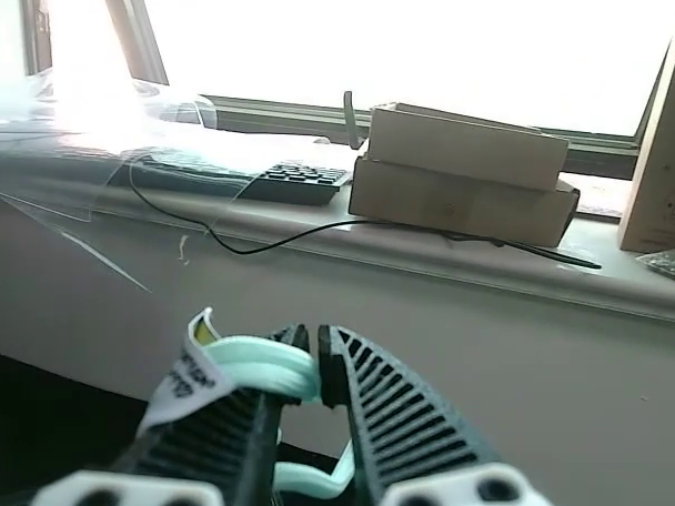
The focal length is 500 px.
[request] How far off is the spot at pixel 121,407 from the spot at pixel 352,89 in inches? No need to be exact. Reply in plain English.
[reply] That's roughly 23 inches.
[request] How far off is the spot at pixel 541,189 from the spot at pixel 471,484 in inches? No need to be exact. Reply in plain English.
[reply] That's roughly 14 inches.
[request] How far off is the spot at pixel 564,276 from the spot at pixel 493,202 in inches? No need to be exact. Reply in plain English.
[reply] That's roughly 3 inches.
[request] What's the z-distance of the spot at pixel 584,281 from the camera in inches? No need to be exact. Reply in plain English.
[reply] About 16 inches from the camera.
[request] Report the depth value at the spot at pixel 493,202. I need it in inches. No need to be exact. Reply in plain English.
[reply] Roughly 16 inches from the viewpoint.
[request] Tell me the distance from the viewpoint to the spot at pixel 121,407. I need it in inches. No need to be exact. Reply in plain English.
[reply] The camera is 26 inches from the spot at pixel 121,407.
